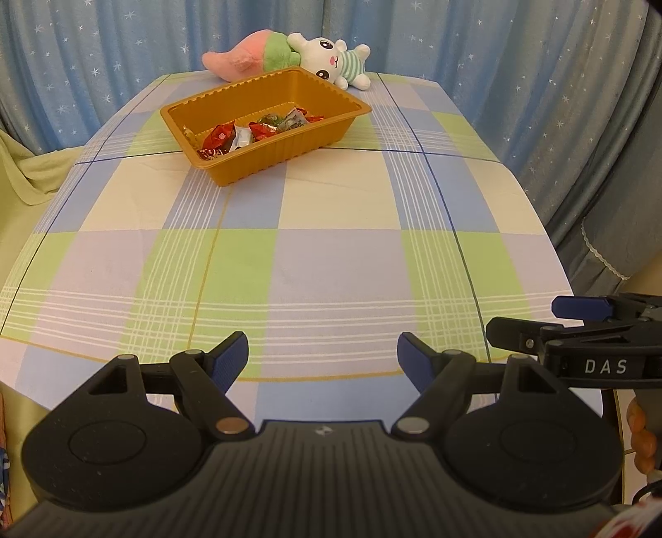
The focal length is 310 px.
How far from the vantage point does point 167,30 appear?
2.016 feet

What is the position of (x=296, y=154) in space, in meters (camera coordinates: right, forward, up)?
(-0.040, 0.437, 0.159)

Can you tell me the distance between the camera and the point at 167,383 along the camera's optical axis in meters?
0.087

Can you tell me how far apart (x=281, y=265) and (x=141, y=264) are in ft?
0.547

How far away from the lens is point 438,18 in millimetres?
592

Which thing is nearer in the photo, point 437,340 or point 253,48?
point 437,340

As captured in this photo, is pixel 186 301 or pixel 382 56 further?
pixel 382 56

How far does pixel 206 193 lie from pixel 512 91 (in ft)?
3.120

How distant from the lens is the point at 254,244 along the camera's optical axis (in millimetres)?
341

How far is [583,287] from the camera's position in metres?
1.016

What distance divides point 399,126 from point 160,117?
0.476 m

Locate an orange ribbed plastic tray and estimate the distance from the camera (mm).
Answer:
(265, 163), 409 mm

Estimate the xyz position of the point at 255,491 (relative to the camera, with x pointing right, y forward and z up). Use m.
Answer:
(-0.012, 0.042, -0.039)

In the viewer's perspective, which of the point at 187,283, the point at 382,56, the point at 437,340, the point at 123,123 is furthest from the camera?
the point at 382,56

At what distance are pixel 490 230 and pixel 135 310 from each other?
1.460ft

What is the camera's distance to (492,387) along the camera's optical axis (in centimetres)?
8.5

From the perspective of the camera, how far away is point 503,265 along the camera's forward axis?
341mm

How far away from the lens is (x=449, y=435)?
5.4 cm
